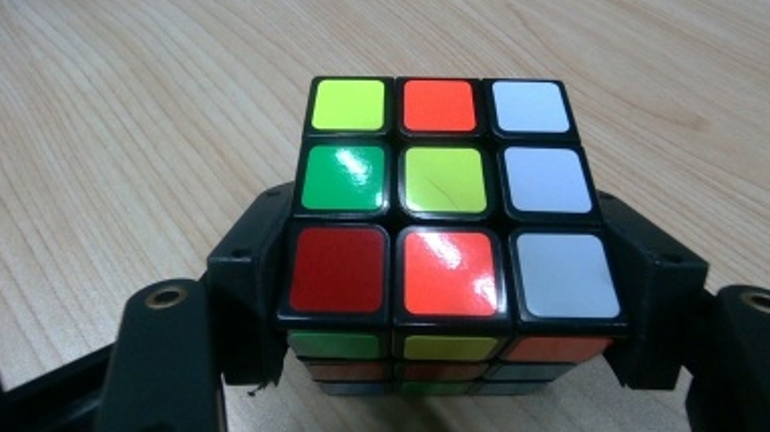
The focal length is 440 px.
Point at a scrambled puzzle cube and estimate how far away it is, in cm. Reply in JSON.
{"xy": [451, 296], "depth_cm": 6.3}
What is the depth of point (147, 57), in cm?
18.2
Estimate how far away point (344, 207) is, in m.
0.070
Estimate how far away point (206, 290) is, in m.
0.064
